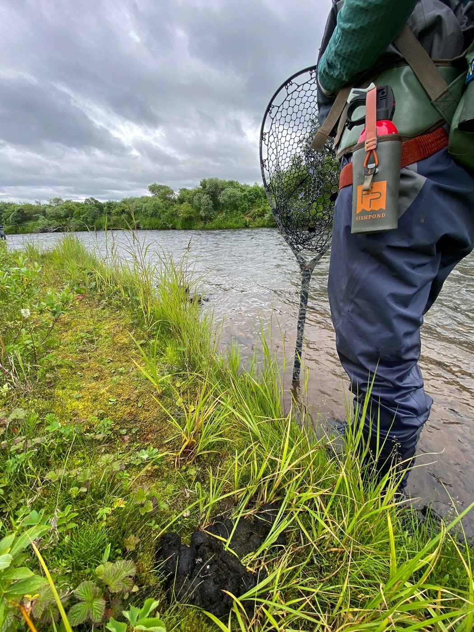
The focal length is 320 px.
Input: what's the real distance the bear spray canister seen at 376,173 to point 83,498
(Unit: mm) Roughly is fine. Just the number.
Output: 727
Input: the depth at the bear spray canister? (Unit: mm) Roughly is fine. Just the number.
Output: 539
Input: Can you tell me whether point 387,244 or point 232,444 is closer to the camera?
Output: point 387,244
